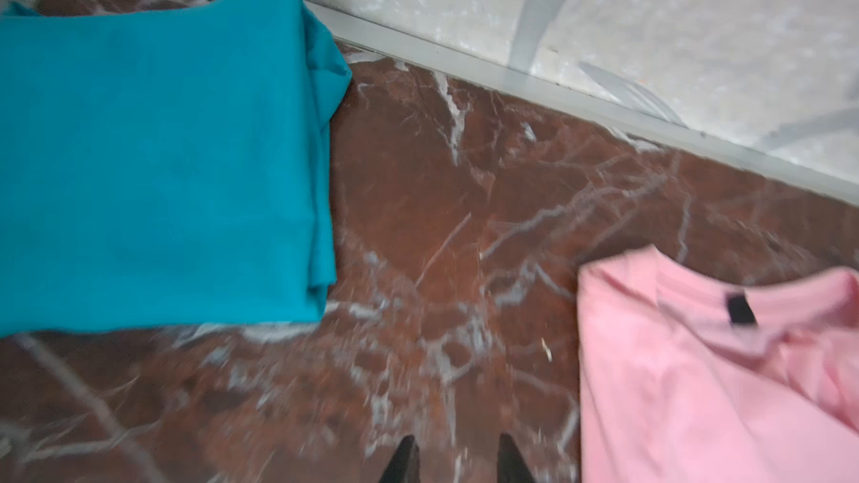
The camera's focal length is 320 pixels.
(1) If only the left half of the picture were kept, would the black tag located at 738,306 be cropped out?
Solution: yes
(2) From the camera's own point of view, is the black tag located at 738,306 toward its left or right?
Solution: right
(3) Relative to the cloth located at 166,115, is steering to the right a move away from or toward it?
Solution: away from
